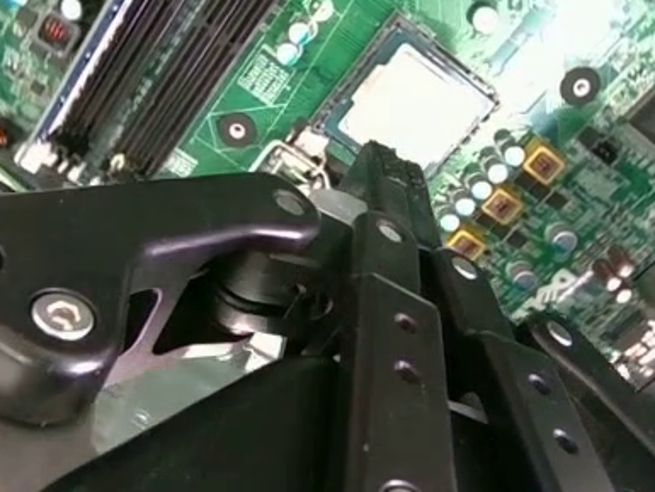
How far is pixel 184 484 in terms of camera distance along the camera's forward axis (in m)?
0.06

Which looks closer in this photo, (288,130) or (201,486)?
(201,486)

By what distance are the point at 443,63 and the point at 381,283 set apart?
0.373 ft

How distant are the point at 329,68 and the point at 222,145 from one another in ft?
0.14

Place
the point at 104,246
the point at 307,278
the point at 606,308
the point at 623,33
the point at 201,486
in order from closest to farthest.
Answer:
the point at 201,486 → the point at 104,246 → the point at 307,278 → the point at 623,33 → the point at 606,308

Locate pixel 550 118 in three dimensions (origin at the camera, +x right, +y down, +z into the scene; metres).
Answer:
(0.069, -0.040, 0.207)

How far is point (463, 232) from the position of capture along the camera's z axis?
21.9 cm

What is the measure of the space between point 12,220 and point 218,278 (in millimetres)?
37

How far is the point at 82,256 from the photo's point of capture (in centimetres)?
8.2

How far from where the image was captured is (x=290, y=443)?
7.4cm

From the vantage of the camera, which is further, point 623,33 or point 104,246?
point 623,33

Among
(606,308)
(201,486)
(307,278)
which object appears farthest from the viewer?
(606,308)

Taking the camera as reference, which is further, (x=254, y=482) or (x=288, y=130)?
(x=288, y=130)

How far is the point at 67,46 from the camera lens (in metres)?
0.19

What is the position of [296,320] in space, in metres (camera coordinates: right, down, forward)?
(-0.005, 0.013, 0.114)

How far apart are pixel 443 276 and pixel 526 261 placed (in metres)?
0.12

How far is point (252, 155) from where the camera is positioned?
0.22 meters

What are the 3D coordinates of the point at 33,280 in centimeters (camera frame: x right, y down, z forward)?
(-3.3, 0.4, 7.5)

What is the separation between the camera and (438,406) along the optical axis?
0.266 feet

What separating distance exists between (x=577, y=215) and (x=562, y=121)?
1.35 inches

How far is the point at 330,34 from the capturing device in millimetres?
196

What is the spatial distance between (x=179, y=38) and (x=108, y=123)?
0.04 metres

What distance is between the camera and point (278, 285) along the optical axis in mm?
112
